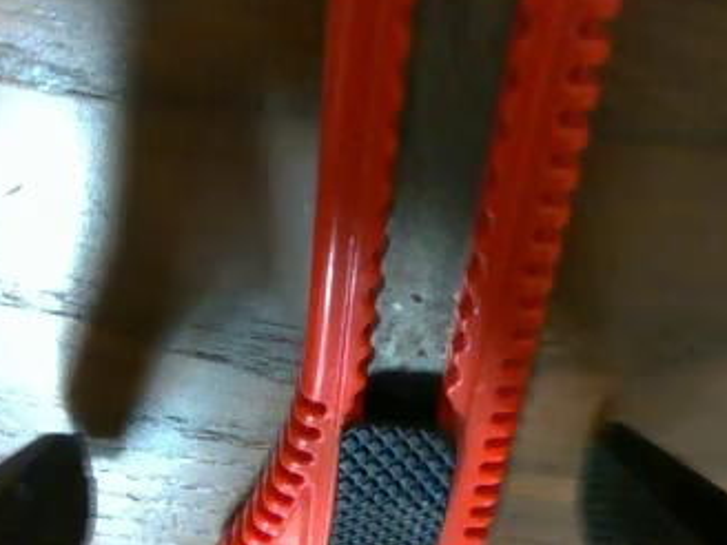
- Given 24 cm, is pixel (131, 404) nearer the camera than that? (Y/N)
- Y
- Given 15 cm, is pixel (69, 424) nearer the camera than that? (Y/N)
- Y
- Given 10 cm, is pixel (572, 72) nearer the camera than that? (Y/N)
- Y
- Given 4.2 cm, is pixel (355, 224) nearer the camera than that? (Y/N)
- N
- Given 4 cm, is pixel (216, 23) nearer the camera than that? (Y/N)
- N
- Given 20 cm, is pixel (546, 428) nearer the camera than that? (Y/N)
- Y
